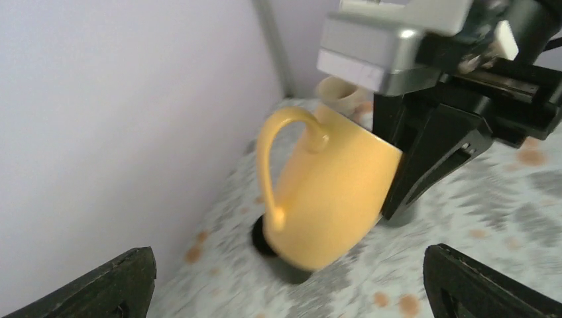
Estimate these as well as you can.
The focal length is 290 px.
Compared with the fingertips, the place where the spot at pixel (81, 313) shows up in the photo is lower.
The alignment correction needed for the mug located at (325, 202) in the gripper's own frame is 2.3 cm right and 2.7 cm down.
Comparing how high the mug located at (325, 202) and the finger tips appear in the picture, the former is higher.
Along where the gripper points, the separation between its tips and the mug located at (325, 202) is 7.5 cm.
